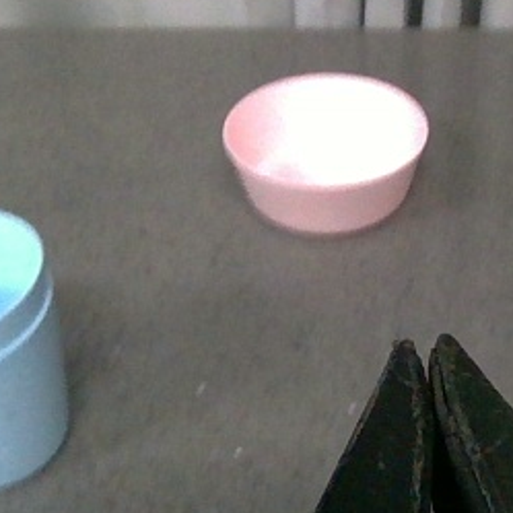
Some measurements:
**Question:** The pink bowl: how wide?
(1) 113 millimetres (2) 227 millimetres
**Answer:** 1

**Question:** What is the distance between the camera and the pink bowl?
(1) 542 millimetres (2) 1147 millimetres
**Answer:** 1

